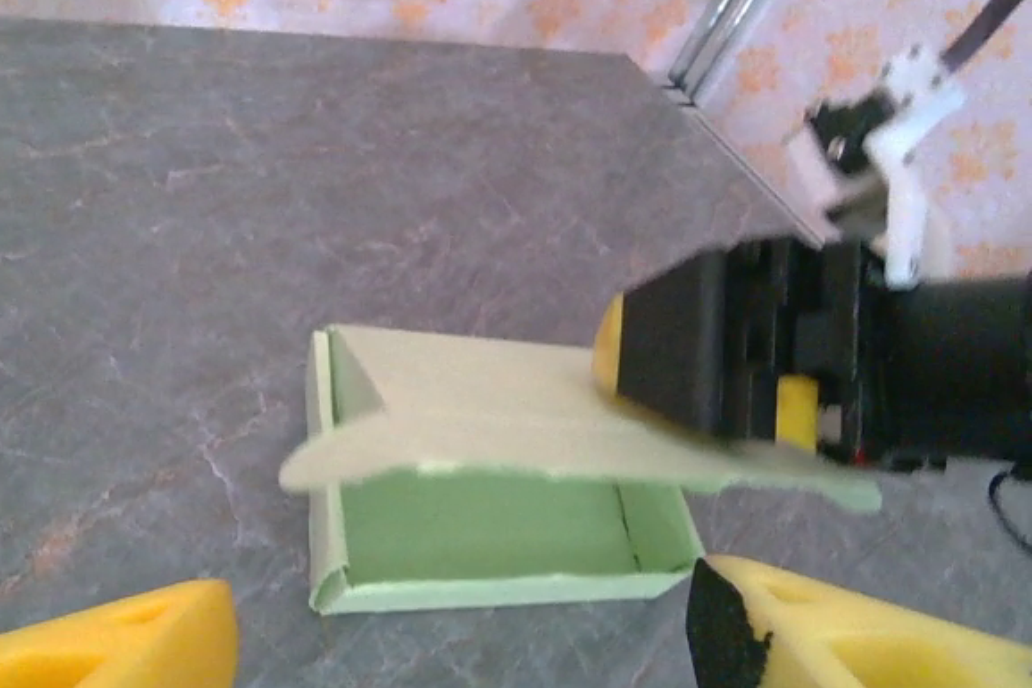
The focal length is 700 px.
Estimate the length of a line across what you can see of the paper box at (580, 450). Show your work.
Actual size ≈ 10.1 cm
Opposite edges: (580, 349), (580, 599)
Size in the image = 599 - 349 = 250 px
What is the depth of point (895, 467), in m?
0.230
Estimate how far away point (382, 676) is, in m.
0.249
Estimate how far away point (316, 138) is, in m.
0.439
